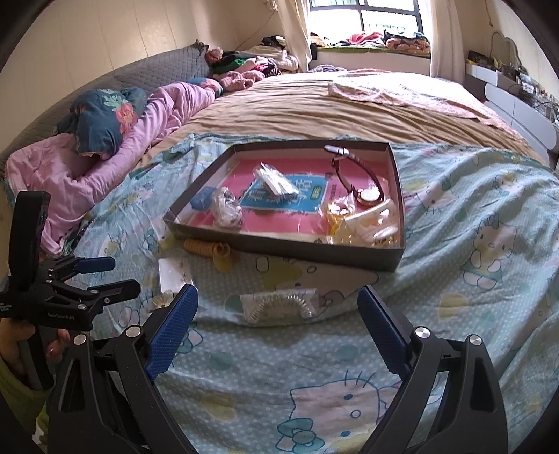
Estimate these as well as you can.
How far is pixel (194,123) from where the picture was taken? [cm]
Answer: 83.5
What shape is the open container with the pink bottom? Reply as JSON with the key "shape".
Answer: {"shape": "rectangular"}
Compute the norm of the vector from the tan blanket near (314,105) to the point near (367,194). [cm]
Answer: 52.6
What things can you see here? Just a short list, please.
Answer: Bed, patterned sheet, shallow tray of small items, pillow, pink cloth, curtains, window, clothes
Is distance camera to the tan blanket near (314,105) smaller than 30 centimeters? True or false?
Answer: false
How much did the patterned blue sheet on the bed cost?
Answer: I can't tell what the sheet cost from a photo.
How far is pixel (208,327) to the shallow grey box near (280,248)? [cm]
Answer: 10.9
